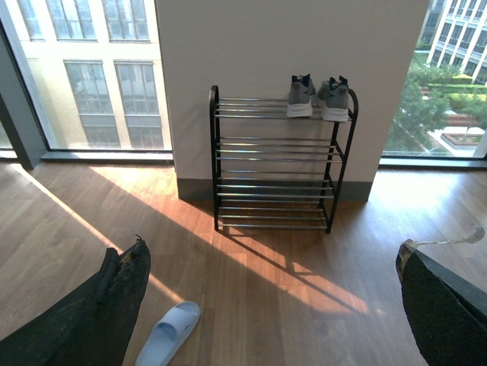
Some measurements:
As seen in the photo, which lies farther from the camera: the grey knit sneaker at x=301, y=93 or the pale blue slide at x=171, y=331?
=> The grey knit sneaker.
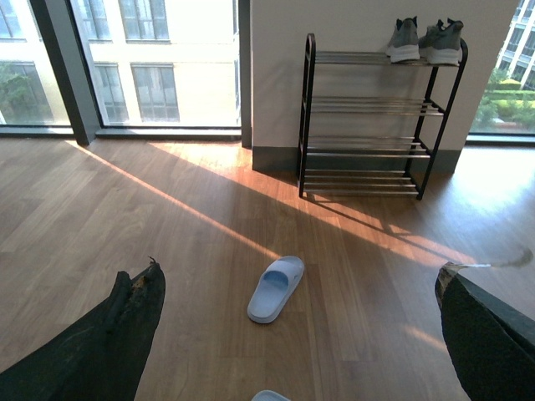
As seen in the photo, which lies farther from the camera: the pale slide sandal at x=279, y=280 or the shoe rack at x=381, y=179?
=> The shoe rack.
